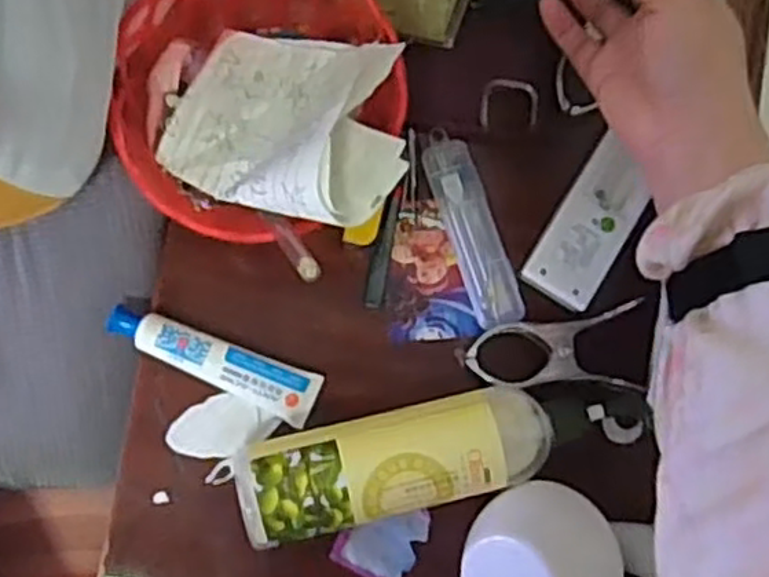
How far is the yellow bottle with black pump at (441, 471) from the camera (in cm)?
51.3
